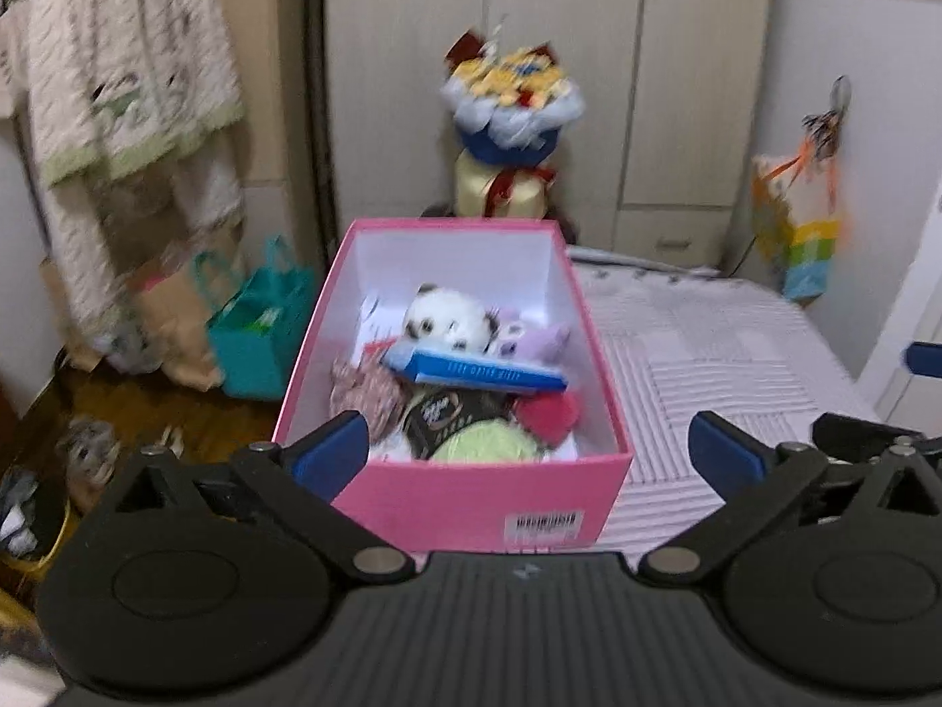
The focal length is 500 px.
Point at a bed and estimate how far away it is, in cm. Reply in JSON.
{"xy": [705, 355], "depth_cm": 51.9}
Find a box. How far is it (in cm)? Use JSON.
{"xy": [484, 506], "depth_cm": 28.0}
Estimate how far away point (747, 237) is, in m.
1.300
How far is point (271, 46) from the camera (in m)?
1.008
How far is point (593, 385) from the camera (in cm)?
34.9
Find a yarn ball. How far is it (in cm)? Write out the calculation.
Location: (484, 445)
Edges: (444, 442), (535, 441)
Span in pixels = √((535 - 444)² + (442 - 441)²) = 91 px
Actual span ≈ 6.0 cm
Depth = focal length × actual span / span in pixels = 500 × 6.0 / 91 = 33.0 cm
